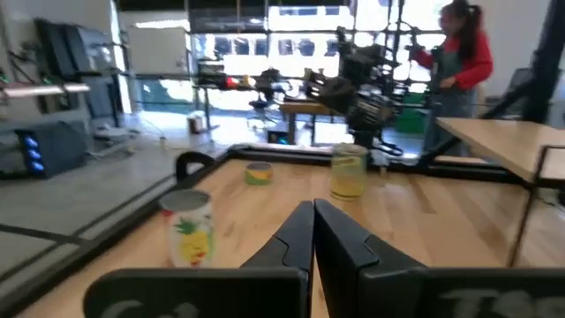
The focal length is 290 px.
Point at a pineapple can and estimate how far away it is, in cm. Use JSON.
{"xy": [185, 203], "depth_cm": 37.4}
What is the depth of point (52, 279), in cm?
32.9
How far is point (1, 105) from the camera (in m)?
2.84
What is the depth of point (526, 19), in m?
3.06
